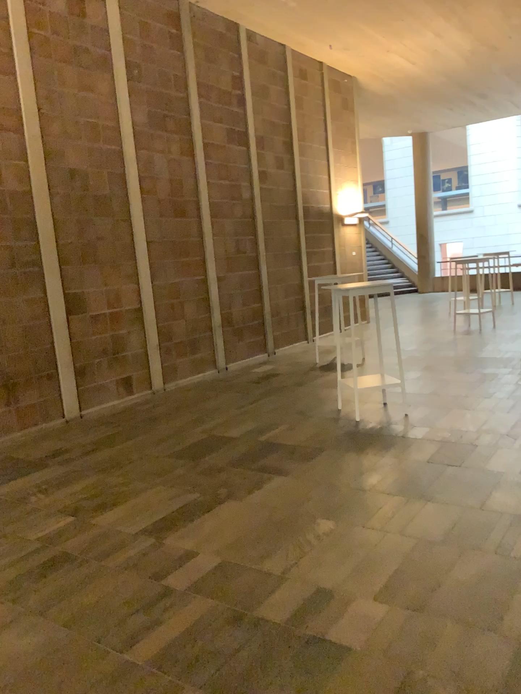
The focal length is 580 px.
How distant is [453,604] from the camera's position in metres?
2.37

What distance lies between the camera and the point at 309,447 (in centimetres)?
445

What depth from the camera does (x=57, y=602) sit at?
104 inches

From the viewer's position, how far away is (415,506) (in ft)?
10.8

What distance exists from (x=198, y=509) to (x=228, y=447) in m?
1.13

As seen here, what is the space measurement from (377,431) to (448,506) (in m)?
1.46

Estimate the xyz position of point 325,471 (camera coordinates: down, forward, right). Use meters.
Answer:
(0.86, 3.93, 0.43)

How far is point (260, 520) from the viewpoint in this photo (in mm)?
3275

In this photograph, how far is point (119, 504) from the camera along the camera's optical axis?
3678mm

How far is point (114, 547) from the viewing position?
3.11 m

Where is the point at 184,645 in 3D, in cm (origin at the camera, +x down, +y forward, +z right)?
(117, 226, -30)

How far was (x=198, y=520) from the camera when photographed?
132 inches

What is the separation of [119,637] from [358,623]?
0.96 meters

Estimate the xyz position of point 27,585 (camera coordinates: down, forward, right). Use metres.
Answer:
(1.16, 2.79, -1.13)

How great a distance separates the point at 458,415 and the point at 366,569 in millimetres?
2510

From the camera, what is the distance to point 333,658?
2.11 metres

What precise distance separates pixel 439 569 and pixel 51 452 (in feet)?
10.8
